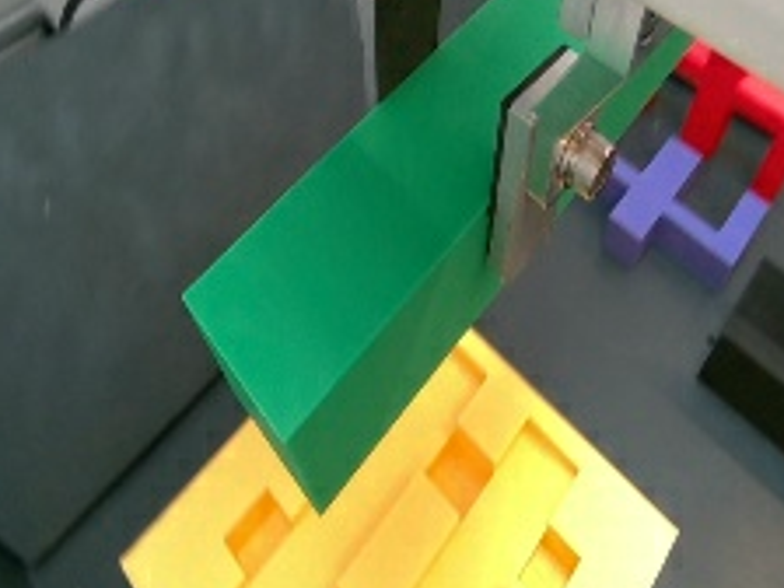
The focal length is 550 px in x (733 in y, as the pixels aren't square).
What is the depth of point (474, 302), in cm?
16.3
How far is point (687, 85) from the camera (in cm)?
56.9
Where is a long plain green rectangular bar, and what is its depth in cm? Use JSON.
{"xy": [344, 299], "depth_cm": 12.7}
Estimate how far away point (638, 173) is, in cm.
47.5
